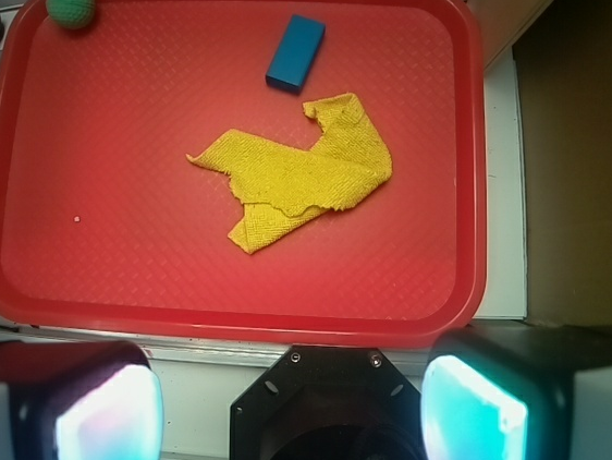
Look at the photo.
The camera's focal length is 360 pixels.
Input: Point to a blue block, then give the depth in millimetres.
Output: 296,53, 298 mm
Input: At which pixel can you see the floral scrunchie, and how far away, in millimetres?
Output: Not in view
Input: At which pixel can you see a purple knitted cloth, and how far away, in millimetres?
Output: Not in the image
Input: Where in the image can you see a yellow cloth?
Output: 302,176
